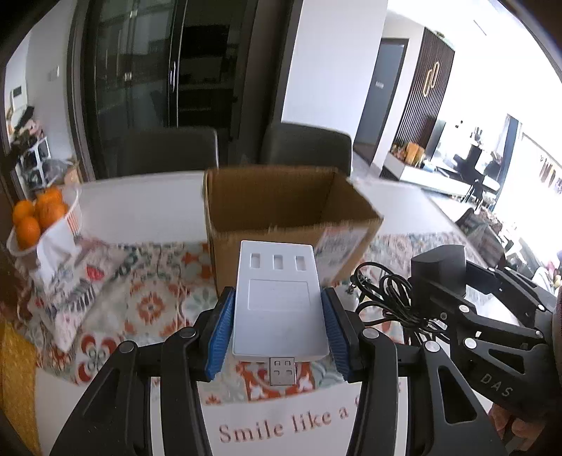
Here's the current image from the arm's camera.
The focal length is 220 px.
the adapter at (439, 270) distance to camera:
4.3 inches
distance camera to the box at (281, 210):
15.7 inches
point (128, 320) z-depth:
10.3 inches
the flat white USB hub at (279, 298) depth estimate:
4.4 inches
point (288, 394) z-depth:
9.1 inches
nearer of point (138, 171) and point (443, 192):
point (138, 171)
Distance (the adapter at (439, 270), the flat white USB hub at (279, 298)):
4.1 inches
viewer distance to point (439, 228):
23.3 inches
